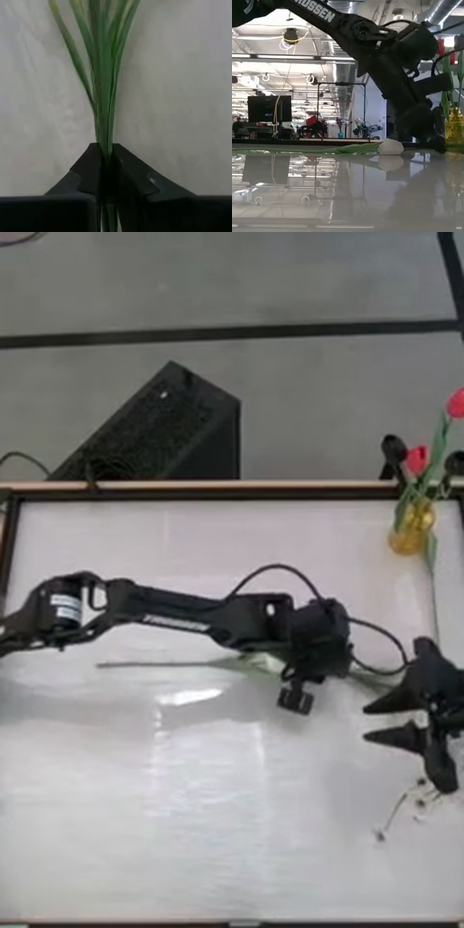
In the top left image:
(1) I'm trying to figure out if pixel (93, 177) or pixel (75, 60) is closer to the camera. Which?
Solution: Pixel (93, 177).
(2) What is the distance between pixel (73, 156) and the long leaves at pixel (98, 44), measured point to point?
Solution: My estimate is 6.7 centimetres.
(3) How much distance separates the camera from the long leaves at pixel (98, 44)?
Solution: 12.4 centimetres, roughly.
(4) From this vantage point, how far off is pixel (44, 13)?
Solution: About 13.8 centimetres from the camera.
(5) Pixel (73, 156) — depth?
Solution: Somewhere near 11.3 centimetres.
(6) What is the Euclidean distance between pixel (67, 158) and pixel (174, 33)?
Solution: Approximately 9.4 centimetres.
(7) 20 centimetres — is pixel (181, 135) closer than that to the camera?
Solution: Yes.
